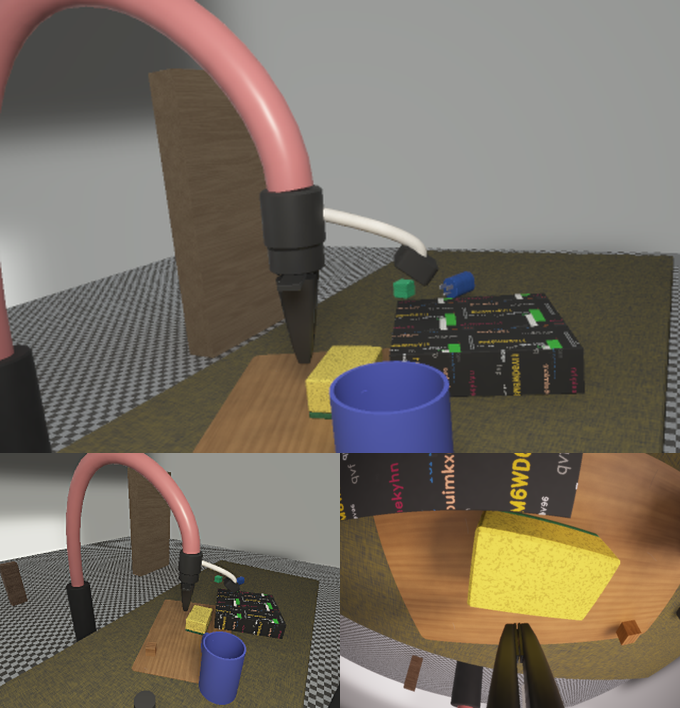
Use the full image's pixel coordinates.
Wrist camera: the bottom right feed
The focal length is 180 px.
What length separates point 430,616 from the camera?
18.9 cm

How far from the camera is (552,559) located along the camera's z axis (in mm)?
96

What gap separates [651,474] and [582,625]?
0.579 ft

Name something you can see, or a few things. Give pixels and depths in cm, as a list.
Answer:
- cube [628, 632]: 19.1 cm
- sponge [537, 566]: 9.9 cm

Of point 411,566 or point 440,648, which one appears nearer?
point 411,566

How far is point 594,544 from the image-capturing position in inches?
4.18

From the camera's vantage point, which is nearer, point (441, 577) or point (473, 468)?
point (473, 468)

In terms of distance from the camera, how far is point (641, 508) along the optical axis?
0.11 metres

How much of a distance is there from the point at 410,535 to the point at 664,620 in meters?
0.36

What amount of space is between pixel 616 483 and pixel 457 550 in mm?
133

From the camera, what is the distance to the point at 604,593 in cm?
17.0

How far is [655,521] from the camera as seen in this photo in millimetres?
118

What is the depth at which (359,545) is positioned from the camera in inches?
5.10

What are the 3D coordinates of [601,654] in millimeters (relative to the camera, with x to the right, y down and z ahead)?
(159, 128, 266)

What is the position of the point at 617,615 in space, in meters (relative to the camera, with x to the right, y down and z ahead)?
(0.134, 0.044, 0.196)

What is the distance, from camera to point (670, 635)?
0.842 ft

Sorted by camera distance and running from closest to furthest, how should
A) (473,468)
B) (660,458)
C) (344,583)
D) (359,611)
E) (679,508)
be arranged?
(473,468), (660,458), (679,508), (344,583), (359,611)

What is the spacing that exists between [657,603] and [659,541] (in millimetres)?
103
